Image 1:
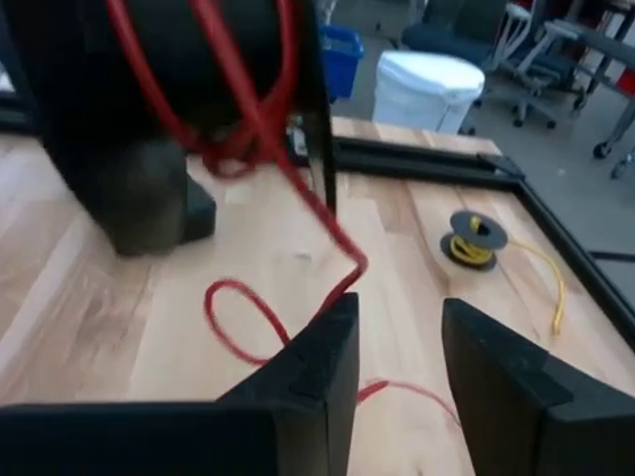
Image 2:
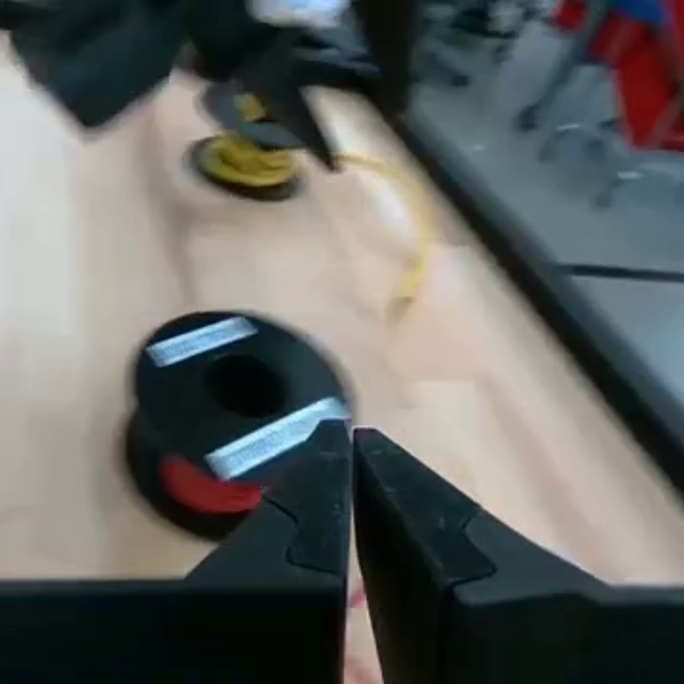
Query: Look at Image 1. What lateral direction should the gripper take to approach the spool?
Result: Right.
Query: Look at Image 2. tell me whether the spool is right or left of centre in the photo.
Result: Left.
